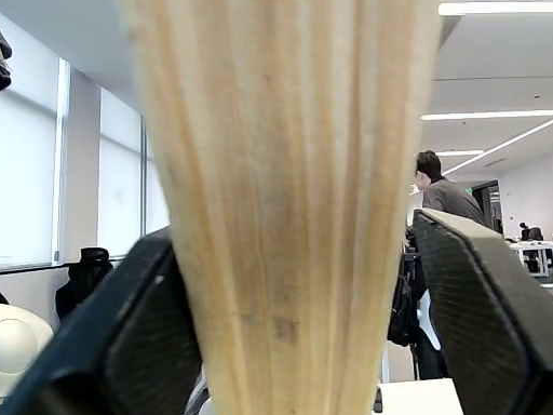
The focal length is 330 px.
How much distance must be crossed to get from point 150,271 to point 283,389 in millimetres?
42

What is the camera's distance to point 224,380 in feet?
0.259

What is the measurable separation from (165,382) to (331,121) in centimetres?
6.1

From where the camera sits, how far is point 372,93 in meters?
0.060

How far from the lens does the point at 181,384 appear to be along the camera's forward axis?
0.074m

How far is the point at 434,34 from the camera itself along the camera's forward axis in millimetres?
63

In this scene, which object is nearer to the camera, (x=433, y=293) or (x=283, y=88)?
(x=283, y=88)

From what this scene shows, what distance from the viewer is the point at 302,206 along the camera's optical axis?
0.211ft

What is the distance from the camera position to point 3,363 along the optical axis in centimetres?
26.3

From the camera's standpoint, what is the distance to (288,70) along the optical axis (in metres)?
0.058

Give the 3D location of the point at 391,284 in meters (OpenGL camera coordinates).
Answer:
(0.026, -0.017, -0.072)

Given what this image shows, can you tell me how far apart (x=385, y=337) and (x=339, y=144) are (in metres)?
0.049

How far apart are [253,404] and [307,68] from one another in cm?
7.7

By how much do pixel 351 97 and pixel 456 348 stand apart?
6.2cm

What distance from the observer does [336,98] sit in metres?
0.060

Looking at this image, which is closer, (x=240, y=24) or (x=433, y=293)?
(x=240, y=24)

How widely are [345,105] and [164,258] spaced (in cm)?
4.8

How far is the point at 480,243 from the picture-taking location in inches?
2.68

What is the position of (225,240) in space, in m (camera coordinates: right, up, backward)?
(-0.010, -0.006, -0.066)

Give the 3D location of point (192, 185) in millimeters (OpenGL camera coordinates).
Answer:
(-16, 4, -64)
